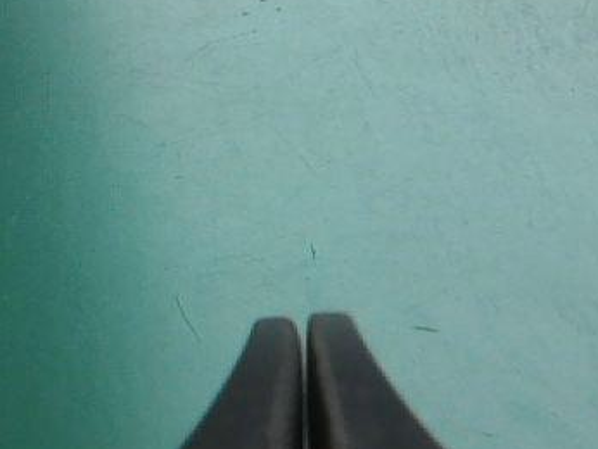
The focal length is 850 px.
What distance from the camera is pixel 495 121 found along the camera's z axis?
36.9 centimetres

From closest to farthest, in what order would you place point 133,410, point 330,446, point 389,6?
point 330,446 → point 133,410 → point 389,6

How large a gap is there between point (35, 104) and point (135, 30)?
6.2cm

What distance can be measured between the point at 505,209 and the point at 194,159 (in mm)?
128

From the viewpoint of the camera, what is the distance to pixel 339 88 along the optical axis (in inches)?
14.90

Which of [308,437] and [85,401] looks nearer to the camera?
[308,437]

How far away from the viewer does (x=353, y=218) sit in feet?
1.107

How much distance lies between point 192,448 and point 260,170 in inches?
10.59

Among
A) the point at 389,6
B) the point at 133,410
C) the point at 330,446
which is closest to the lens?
the point at 330,446

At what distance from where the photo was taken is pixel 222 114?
368 millimetres

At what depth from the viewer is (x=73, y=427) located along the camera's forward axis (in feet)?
0.940

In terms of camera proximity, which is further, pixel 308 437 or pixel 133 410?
pixel 133 410

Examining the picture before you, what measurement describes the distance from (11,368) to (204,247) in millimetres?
80

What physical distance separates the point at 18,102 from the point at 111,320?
119mm

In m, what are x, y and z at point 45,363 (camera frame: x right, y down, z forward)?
(-0.087, 0.047, 0.299)

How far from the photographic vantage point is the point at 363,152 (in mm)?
357

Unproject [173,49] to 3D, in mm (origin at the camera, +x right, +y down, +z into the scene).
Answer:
(-58, -81, 391)

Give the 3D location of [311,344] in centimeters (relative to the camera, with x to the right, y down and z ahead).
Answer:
(0.2, 1.5, 10.7)

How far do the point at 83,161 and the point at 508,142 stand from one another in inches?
7.03

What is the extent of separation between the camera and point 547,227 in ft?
1.106

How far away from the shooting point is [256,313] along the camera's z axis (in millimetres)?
312

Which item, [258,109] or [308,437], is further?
[258,109]

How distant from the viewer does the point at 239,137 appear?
1.182 ft
